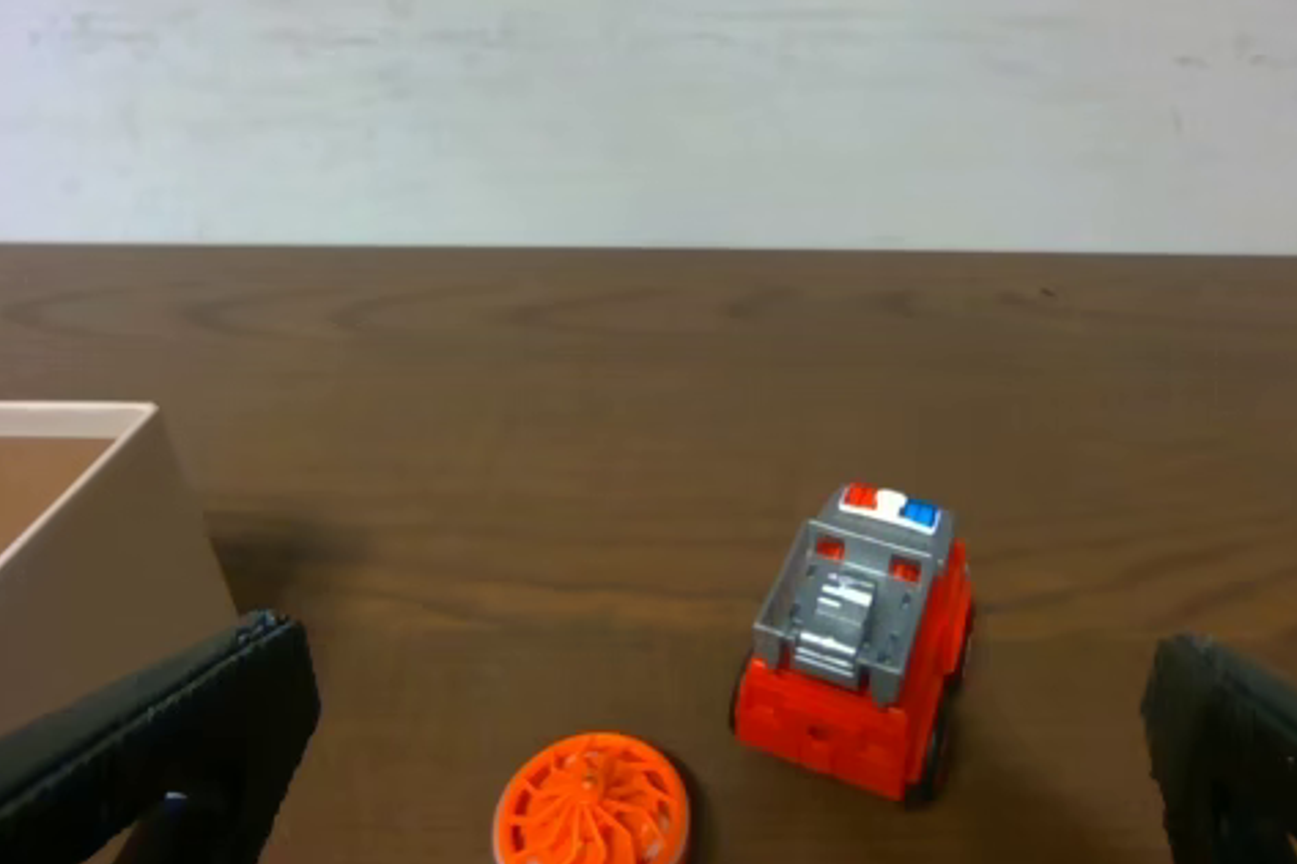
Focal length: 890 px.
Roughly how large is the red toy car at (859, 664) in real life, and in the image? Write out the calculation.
True size ~ 8.2 cm
Endpoints: (827, 773), (910, 500)
Size in pixels = sqrt((910 - 827)**2 + (773 - 500)**2) = 285 px
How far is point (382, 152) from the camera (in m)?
0.581
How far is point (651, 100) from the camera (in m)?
0.557
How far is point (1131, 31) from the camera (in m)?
0.527
